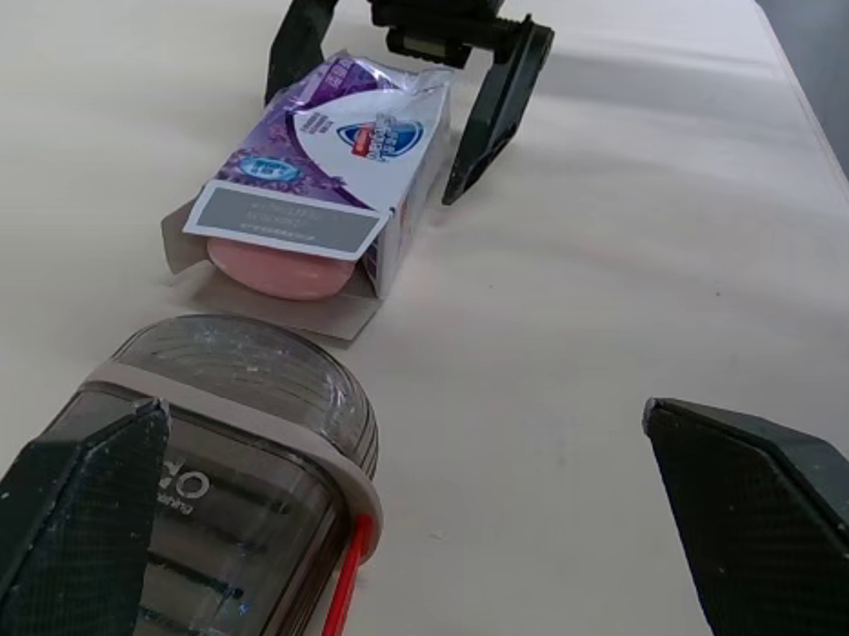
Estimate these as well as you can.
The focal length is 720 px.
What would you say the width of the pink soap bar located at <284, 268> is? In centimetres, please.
~1.6 cm
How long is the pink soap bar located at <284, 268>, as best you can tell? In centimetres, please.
~4.2 cm
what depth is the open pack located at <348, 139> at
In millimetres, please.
~255 mm
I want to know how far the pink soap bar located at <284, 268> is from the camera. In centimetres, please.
~22.7 cm
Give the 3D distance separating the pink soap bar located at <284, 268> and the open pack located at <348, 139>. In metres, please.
~0.061 m
